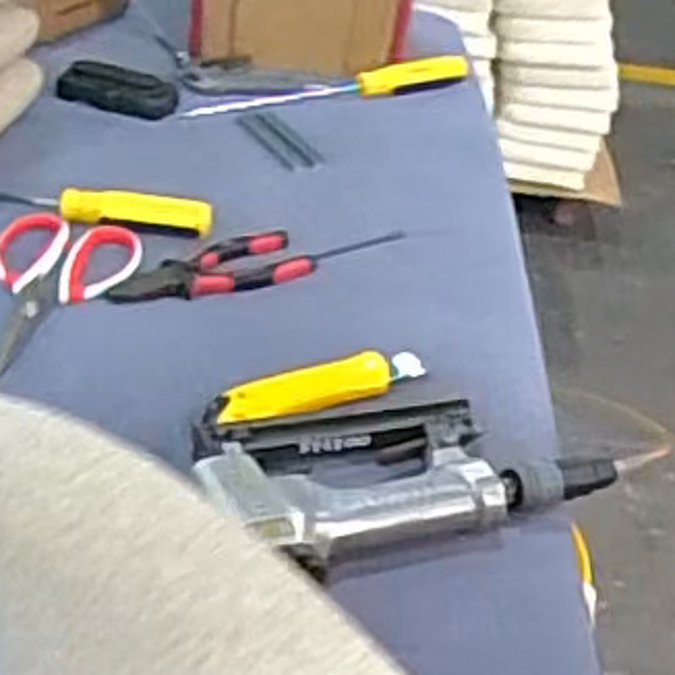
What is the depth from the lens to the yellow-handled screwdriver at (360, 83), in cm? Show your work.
Edges: (184, 118), (467, 59)
Physical size across the view: about 27.5 cm
Size in the image = sqrt((467 - 184)^2 + (118 - 59)^2) = 289 px
Focal length: about 1190 px
Depth = focal length * physical size / size in the image = 1190 * 27.5 / 289 = 113.2 cm
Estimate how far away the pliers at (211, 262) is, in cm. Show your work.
Edges: (103, 295), (316, 260)
Physical size across the view: about 15.4 cm
Size in the image = sqrt((316 - 103)^2 + (295 - 260)^2) = 216 px
Depth = focal length * physical size / size in the image = 1190 * 15.4 / 216 = 84.8 cm
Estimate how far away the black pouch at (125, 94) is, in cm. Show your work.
Edges: (59, 75), (178, 105)
Physical size across the view: about 11.0 cm
Size in the image = sqrt((178 - 59)^2 + (105 - 75)^2) = 123 px
Depth = focal length * physical size / size in the image = 1190 * 11.0 / 123 = 106.4 cm
